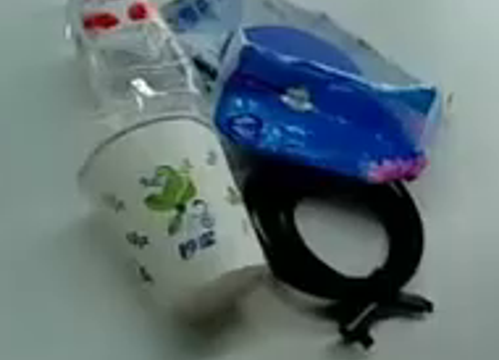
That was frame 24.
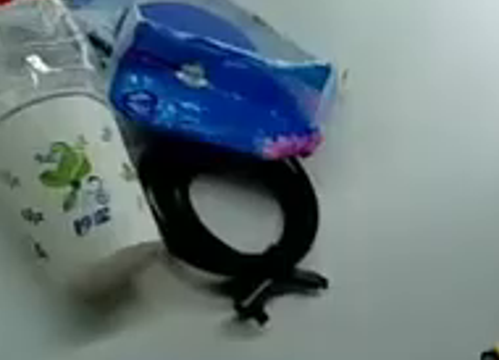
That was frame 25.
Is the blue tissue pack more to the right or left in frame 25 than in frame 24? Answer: left
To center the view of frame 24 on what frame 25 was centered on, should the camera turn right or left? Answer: right
